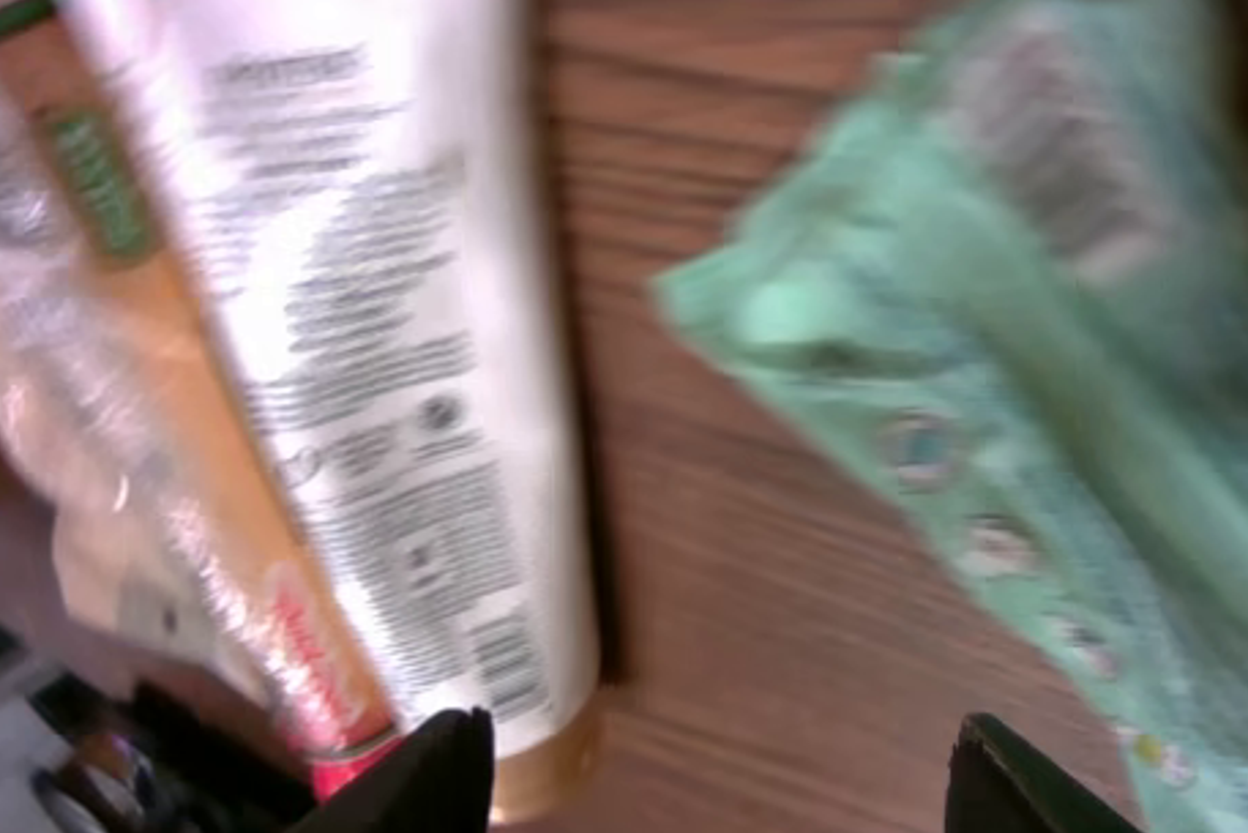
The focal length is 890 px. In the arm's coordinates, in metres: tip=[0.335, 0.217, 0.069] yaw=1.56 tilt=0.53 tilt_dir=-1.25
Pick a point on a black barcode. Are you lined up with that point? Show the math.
Black barcode: at (509, 662)
Spot straight below the gripper: (936, 422)
Offset right in the picture ≈ -0.074 m
Offset up in the picture ≈ -0.067 m
Picture right, in the arm's axes = (cos(yaw), sin(yaw)) = (cos(1.56), sin(1.56)) = (0.011, 1.000)
Picture up, in the arm's axes = (-sin(yaw), cos(yaw)) = (-1.000, 0.011)
Move = offset right × picture right + offset up × picture up = -0.074 × (0.011, 1.000) + (-0.067) × (-1.000, 0.011) = (0.066, -0.075) m
Goal = tip + move = (0.335, 0.217) + (0.066, -0.075) = (0.401, 0.142) m
Distance to move = √(0.066² + (-0.075)²) = 0.100 m
Lined up (within 0.02 m)? 0.100 ≥ 0.02, so no
